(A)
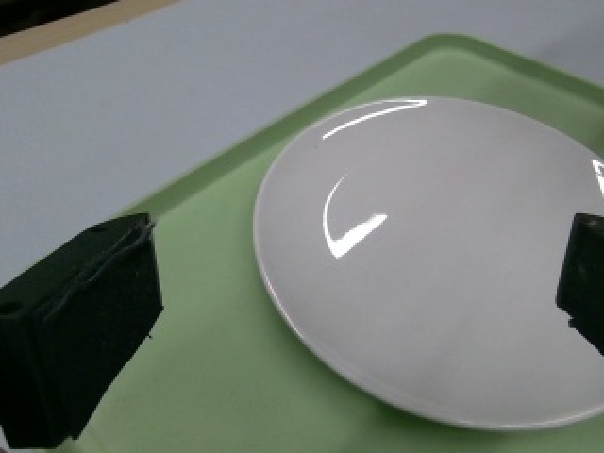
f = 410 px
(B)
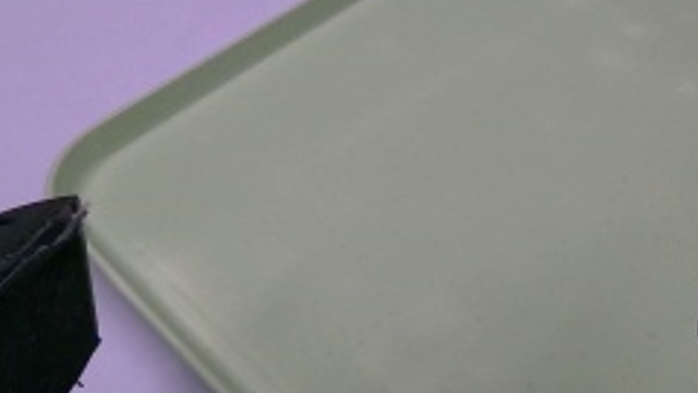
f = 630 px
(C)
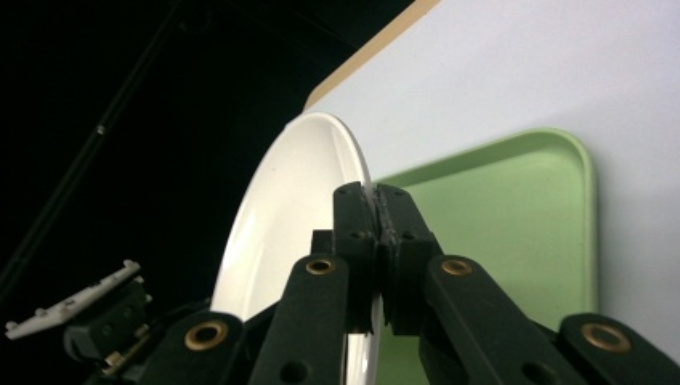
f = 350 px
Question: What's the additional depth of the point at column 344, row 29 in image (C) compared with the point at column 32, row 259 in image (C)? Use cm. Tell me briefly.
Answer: 35.9 cm farther.

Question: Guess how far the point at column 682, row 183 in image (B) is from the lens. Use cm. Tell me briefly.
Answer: Somewhere near 20.9 cm.

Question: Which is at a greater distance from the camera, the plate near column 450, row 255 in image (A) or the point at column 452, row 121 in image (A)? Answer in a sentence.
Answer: The point at column 452, row 121 in image (A) is more distant.

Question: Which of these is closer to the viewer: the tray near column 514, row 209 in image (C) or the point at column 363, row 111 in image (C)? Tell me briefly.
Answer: Going with the tray near column 514, row 209 in image (C).

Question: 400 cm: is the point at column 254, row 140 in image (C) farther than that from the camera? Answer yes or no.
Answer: No

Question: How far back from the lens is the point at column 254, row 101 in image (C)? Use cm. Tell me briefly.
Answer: 146.9 cm or so.

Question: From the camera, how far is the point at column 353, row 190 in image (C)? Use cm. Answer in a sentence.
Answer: It's about 11.5 cm away.

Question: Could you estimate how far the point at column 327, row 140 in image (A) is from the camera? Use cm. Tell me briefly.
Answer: Maybe 25.6 cm.

